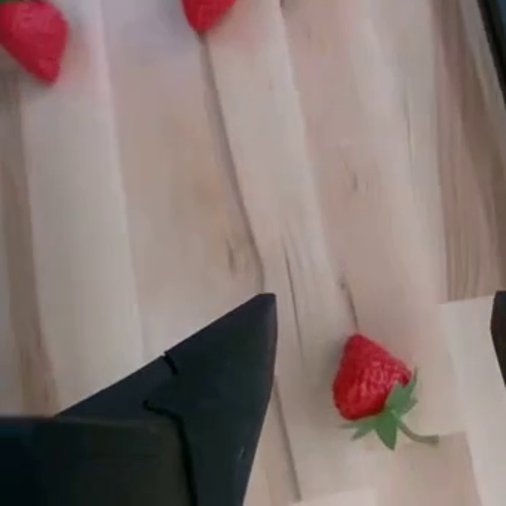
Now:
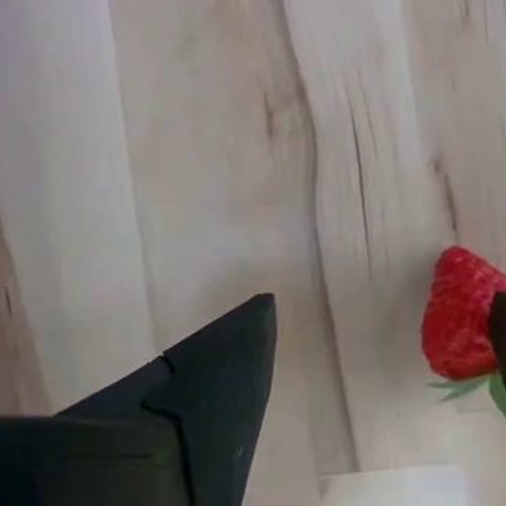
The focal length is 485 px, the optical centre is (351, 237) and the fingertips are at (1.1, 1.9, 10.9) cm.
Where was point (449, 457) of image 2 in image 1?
[363, 483]
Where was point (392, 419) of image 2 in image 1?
[321, 457]
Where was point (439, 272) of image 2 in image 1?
[345, 351]
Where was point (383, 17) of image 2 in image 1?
[303, 190]
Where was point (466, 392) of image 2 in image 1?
[368, 430]
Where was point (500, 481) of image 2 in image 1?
[406, 499]
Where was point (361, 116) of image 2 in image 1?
[291, 253]
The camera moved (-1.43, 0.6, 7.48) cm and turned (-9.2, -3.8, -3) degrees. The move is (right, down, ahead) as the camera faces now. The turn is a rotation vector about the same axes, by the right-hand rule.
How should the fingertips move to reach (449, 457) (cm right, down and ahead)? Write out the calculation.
Match in image 1: (363, 483)
Lens distortion: small
With the camera's turn undone = (363, 483) rotated by (9.2, 3.8, 3) degrees = (383, 393)
Shift in x = 383 - 449 = -66 px
Pixels from centre = 383 - 351 = 32 px
Depth = (focal length * move right - pixels from centre * move ahead) / shift = (485 * (-1.43) - 32 * 7.48) / (-66) = (-693.55 - 239.36) / (-66) = -932.91 / (-66) = 14.1 cm
Right of the camera = (x - centre x) * depth / focal length = (449 - 351) * 14.1 / 485 = 2.8 cm
Down from the camera = (y - centre y) * depth / focal length = (457 - 237) * 14.1 / 485 = 6.4 cm
Offset = (right, down, depth) - fingertips = (2.8, 6.4, 14.1) - (1.1, 1.9, 10.9) = (1.7, 4.5, 3.2) cm
If I closed now, would that point be between the fingertips? no
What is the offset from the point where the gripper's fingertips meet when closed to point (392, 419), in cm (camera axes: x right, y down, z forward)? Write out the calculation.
Match in image 1: (321, 457)
Lens distortion: small
With the camera's turn undone = (321, 457) rotated by (9.2, 3.8, 3) degrees = (345, 367)
Shift in y = 367 - 419 = -52 px
Pixels from centre = 367 - 237 = 130 px
Depth = (focal length * move down - pixels from centre * move ahead) / shift = (485 * 0.6 - 130 * 7.48) / (-52) = (291 - 972.4) / (-52) = -681.4 / (-52) = 13.1 cm
Right of the camera = (x - centre x) * depth / focal length = (392 - 351) * 13.1 / 485 = 1.1 cm
Down from the camera = (y - centre y) * depth / focal length = (419 - 237) * 13.1 / 485 = 4.9 cm
Offset = (right, down, depth) - fingertips = (1.1, 4.9, 13.1) - (1.1, 1.9, 10.9) = (0.0, 3.0, 2.2) cm
If I closed now, would that point be between the fingertips? no
